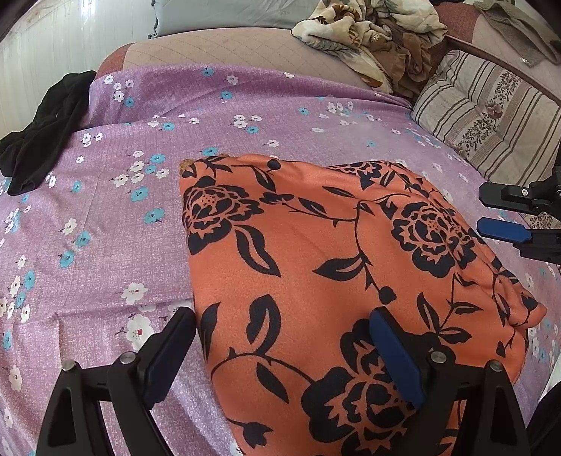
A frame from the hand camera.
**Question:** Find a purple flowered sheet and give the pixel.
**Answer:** (92, 231)

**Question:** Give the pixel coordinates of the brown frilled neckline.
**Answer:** not in frame

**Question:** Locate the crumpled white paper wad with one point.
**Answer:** not found

